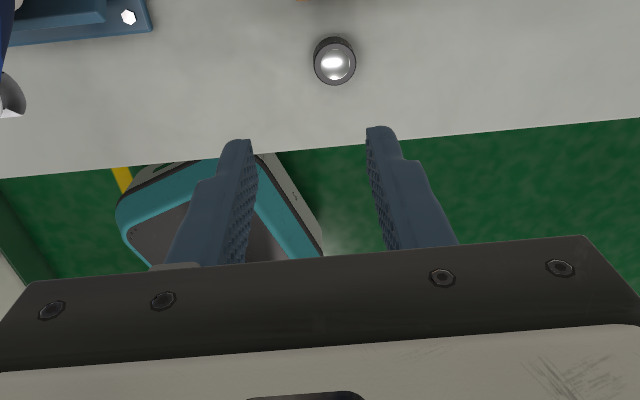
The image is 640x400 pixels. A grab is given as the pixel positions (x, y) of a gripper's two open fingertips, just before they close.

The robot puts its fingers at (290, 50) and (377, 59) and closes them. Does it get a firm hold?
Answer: Yes

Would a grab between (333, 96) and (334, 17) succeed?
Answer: Yes

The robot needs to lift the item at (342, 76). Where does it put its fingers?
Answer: [[299, 67], [368, 50]]

